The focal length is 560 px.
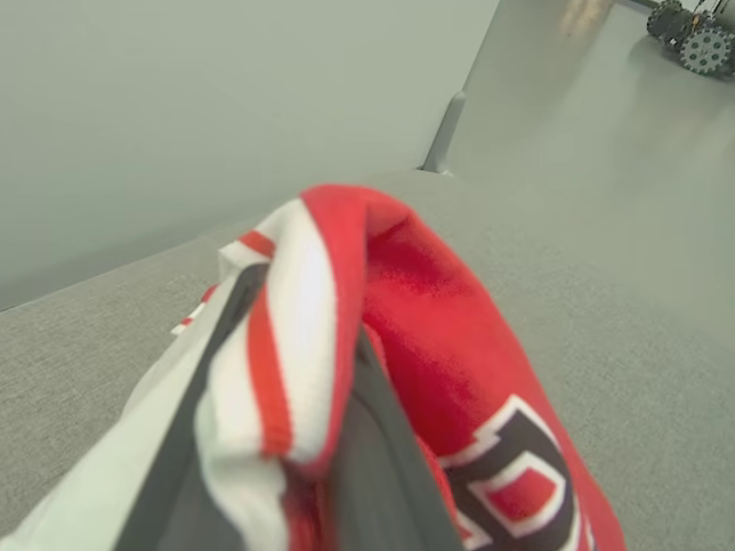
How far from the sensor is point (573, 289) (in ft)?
1.426

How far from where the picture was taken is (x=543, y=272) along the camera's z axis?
438mm

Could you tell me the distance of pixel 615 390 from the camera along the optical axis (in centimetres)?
36.0

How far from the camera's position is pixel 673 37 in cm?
267.1

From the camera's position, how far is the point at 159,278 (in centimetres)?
30.6

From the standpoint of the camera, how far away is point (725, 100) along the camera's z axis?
2.325 m

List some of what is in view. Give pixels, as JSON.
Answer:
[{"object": "pale wall", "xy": [111, 31]}, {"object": "red jersey", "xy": [419, 316]}]
